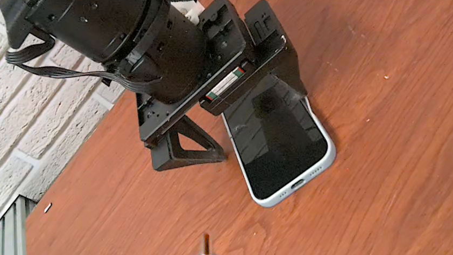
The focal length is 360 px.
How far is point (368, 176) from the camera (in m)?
0.25
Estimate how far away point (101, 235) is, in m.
0.42
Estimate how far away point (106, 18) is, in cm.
20.2
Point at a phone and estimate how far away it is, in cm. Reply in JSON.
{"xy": [284, 147], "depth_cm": 30.0}
